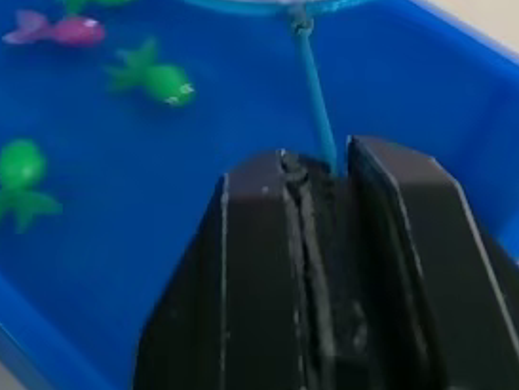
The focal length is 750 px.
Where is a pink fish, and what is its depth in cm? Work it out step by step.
Location: (75, 31)
Edge pixels: (18, 27), (103, 30)
Apparent size = √((103 − 18)² + (30 − 27)²) = 85 px
Actual size ≈ 3.6 cm
Distance = focal length × actual size / apparent size = 750 × 3.6 / 85 = 31.8 cm
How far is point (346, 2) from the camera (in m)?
0.193
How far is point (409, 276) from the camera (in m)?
0.064
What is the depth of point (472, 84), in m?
0.271
